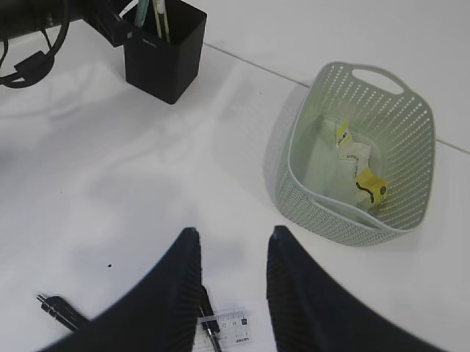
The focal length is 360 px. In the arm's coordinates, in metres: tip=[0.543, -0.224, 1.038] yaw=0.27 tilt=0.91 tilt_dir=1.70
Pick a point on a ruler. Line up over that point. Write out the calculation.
Ruler: pixel (233, 324)
Going straight down, the gripper lands at: (178, 309)
Offset right in the image ~ 0.053 m
Offset up in the image ~ -0.015 m
Image right, in the arm's axes = (cos(yaw), sin(yaw)) = (cos(0.27), sin(0.27)) = (0.964, 0.267)
Image up, in the arm's axes = (-sin(yaw), cos(yaw)) = (-0.267, 0.964)
Move = offset right * image right + offset up * image up = 0.053 * (0.964, 0.267) + (-0.015) * (-0.267, 0.964) = (0.055, 0.000) m
New position = tip + move = (0.543, -0.224) + (0.055, 0.000) = (0.598, -0.224) m
Length of the move = sqrt(0.055**2 + 0.000**2) = 0.055 m
Lined up to begin with (within 0.02 m)? 0.055 >= 0.02, so no
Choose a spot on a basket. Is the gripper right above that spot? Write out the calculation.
Basket: pixel (392, 122)
Going straight down, the gripper lands at: (178, 309)
Offset right in the image ~ 0.273 m
Offset up in the image ~ 0.235 m
Image right, in the arm's axes = (cos(yaw), sin(yaw)) = (cos(0.27), sin(0.27)) = (0.964, 0.267)
Image up, in the arm's axes = (-sin(yaw), cos(yaw)) = (-0.267, 0.964)
Move = offset right * image right + offset up * image up = 0.273 * (0.964, 0.267) + 0.235 * (-0.267, 0.964) = (0.200, 0.299) m
New position = tip + move = (0.543, -0.224) + (0.200, 0.299) = (0.743, 0.075) m
Length of the move = sqrt(0.200**2 + 0.299**2) = 0.360 m
Lined up (within 0.02 m)? 0.360 >= 0.02, so no
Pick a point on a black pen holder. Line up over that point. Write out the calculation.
Black pen holder: pixel (162, 67)
Going straight down, the gripper lands at: (178, 309)
Offset right in the image ~ -0.037 m
Offset up in the image ~ 0.265 m
Image right, in the arm's axes = (cos(yaw), sin(yaw)) = (cos(0.27), sin(0.27)) = (0.964, 0.267)
Image up, in the arm's axes = (-sin(yaw), cos(yaw)) = (-0.267, 0.964)
Move = offset right * image right + offset up * image up = -0.037 * (0.964, 0.267) + 0.265 * (-0.267, 0.964) = (-0.106, 0.246) m
New position = tip + move = (0.543, -0.224) + (-0.106, 0.246) = (0.437, 0.022) m
Length of the move = sqrt((-0.106)**2 + 0.246**2) = 0.268 m
Lined up to begin with (within 0.02 m)? 0.268 >= 0.02, so no
